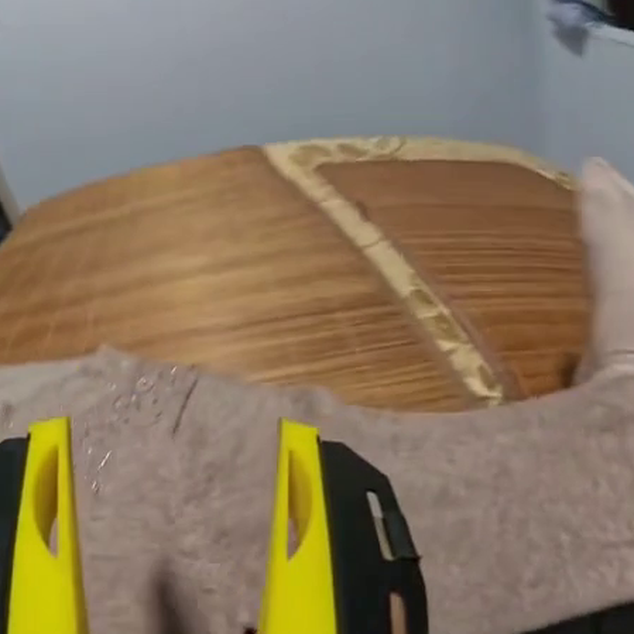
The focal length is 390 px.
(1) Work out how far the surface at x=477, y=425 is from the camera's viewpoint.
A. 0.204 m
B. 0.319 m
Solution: B.
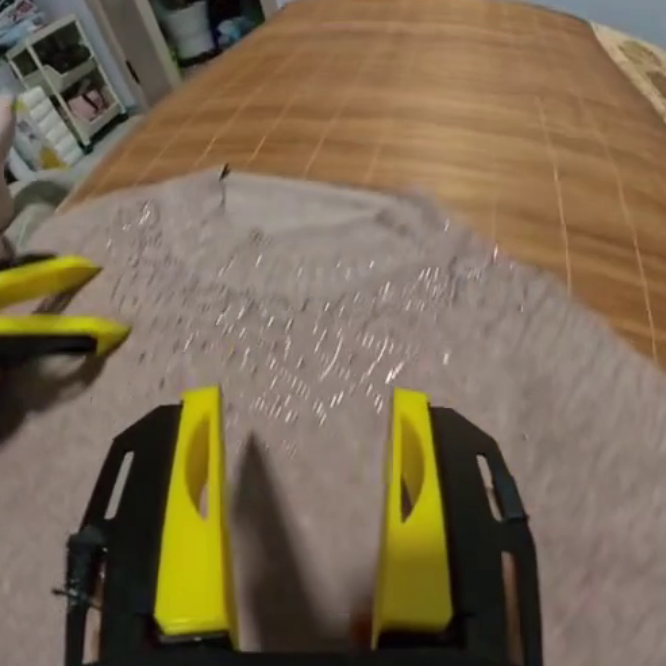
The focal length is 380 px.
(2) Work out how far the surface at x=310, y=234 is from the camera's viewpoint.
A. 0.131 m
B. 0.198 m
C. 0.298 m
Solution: C.
